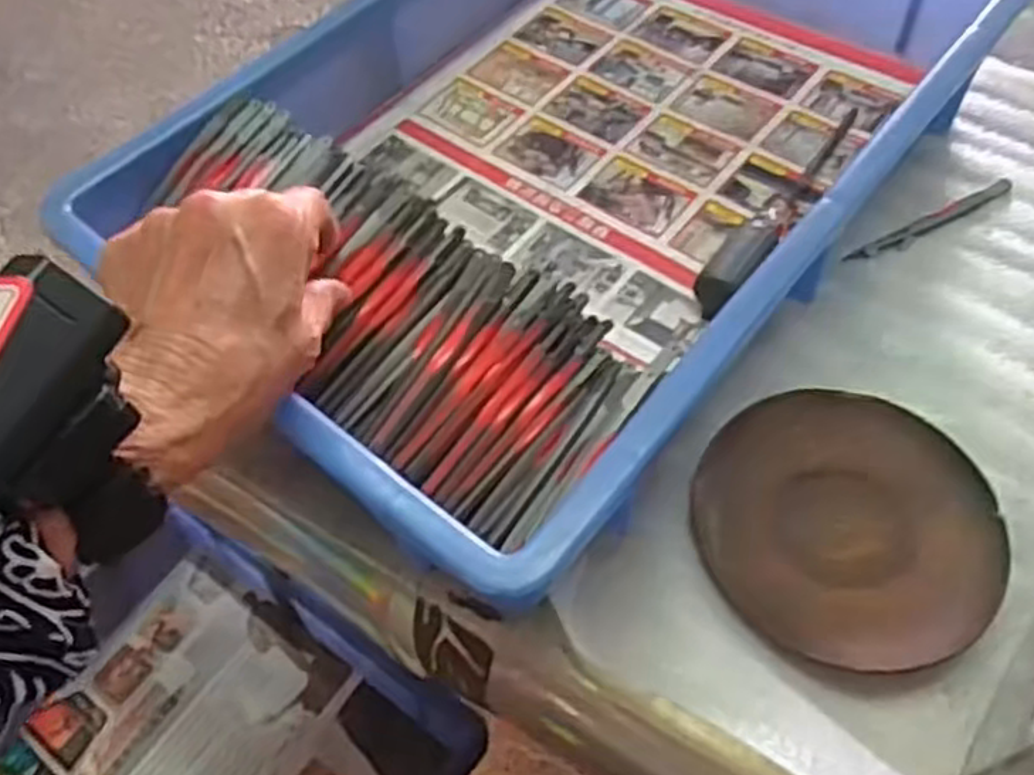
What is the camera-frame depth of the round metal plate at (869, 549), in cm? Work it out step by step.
Opposite edges: (690, 531), (1007, 531)
True size across the view ~ 12.7 cm
Size in pixels = 1007 - 690 = 317 px
Focal length ~ 940 px
Distance = focal length * true size / size in pixels = 940 * 12.7 / 317 = 37.7 cm
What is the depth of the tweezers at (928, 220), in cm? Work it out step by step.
Opposite edges: (851, 260), (1012, 183)
True size across the view ~ 9.1 cm
Size in pixels = sqrt((1012 - 851)**2 + (260 - 183)**2) = 178 px
Distance = focal length * true size / size in pixels = 940 * 9.1 / 178 = 48.1 cm
